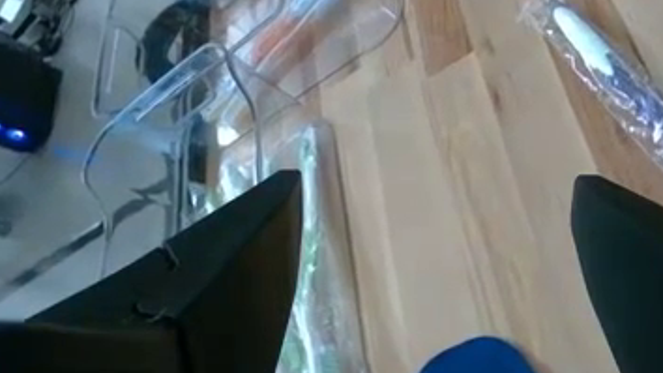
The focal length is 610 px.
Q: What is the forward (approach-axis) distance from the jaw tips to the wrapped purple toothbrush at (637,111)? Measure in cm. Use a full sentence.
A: Along the gripper's pointing direction, the wrapped purple toothbrush at (637,111) lies ahead of the fingertips by 19.5 centimeters.
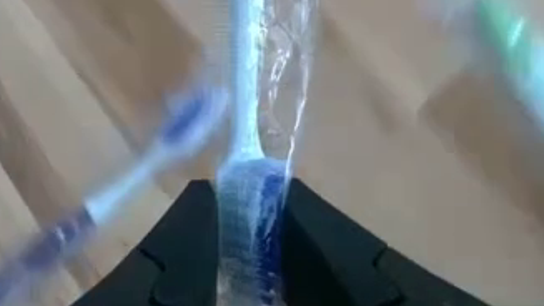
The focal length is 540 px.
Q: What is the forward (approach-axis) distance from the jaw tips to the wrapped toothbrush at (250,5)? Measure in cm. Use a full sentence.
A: Along the gripper's pointing direction, the wrapped toothbrush at (250,5) lies ahead of the fingertips by 1.6 centimeters.
